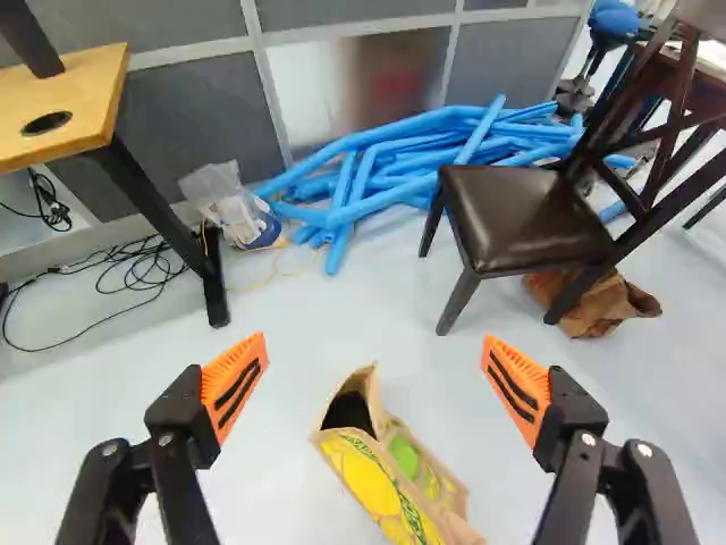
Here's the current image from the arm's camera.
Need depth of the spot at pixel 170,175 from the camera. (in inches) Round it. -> 44 in.
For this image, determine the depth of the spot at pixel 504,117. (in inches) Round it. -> 58 in.
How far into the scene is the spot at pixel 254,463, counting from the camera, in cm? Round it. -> 78 cm.
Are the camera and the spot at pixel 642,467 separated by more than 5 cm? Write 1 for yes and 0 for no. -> 1
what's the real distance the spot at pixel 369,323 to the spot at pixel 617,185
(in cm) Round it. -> 86 cm.
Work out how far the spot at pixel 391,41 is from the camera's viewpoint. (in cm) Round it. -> 110 cm.
